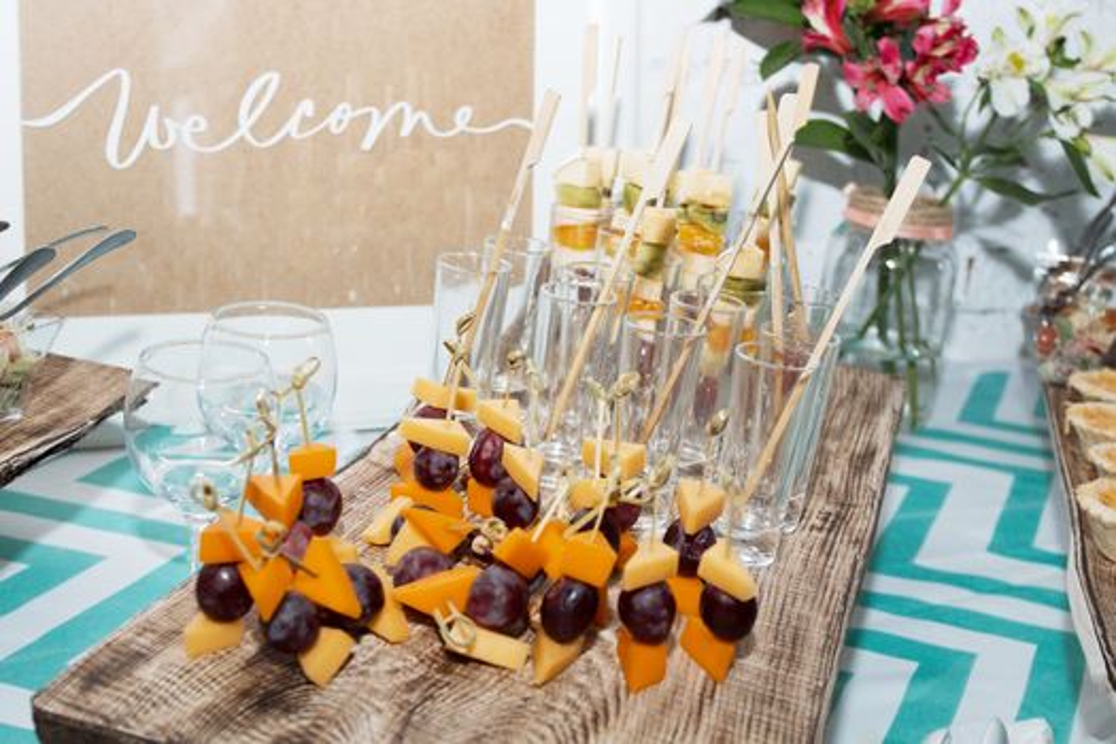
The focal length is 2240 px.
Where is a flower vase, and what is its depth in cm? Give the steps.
Location: (898, 294)
Edges: (878, 190), (912, 428)
Apparent size = sqrt((912 - 878)^2 + (428 - 190)^2) = 240 px
True size: about 14.6 cm
Distance = focal length * true size / apparent size = 2240 * 14.6 / 240 = 136.3 cm
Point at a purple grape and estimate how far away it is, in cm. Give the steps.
Location: (498, 600)
Edges: (487, 568), (511, 634)
Apparent size = sqrt((511 - 487)^2 + (634 - 568)^2) = 70 px
True size: about 2.6 cm
Distance = focal length * true size / apparent size = 2240 * 2.6 / 70 = 83.2 cm
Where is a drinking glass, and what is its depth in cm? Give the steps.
Location: (186, 426)
Edges: (192, 570), (203, 343)
Apparent size = sqrt((203 - 192)^2 + (570 - 343)^2) = 227 px
True size: about 9.6 cm
Distance = focal length * true size / apparent size = 2240 * 9.6 / 227 = 94.7 cm
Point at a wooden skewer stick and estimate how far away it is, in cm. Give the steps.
Location: (838, 309)
Edges: (740, 500), (923, 160)
Apparent size = sqrt((923 - 740)^2 + (500 - 160)^2) = 386 px
True size: about 14.7 cm
Distance = focal length * true size / apparent size = 2240 * 14.7 / 386 = 85.3 cm
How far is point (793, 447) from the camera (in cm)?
94.3
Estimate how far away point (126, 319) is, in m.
1.21
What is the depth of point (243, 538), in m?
0.80
